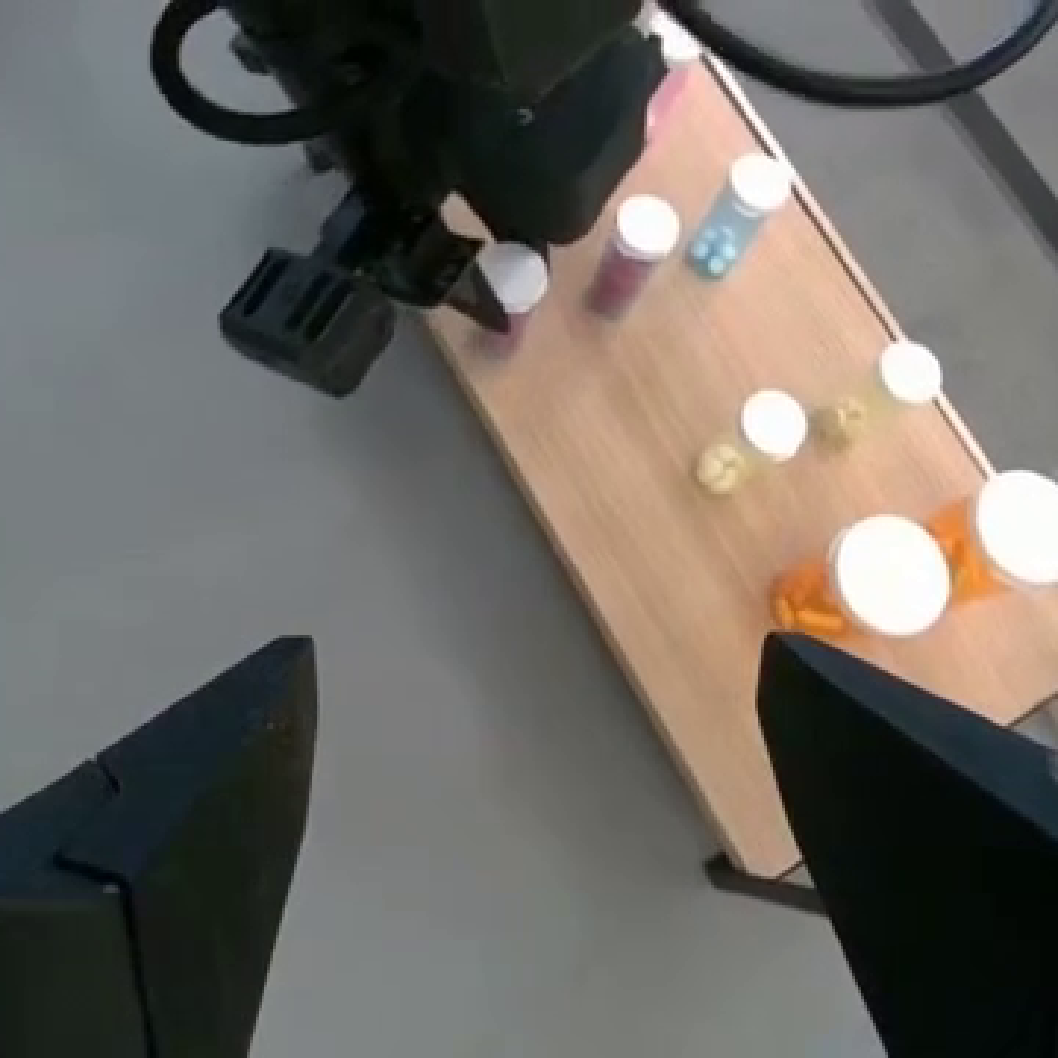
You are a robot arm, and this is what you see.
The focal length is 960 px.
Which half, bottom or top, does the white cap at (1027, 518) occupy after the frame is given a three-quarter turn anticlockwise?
Bottom.
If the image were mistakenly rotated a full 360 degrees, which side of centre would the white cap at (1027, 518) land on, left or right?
Right.
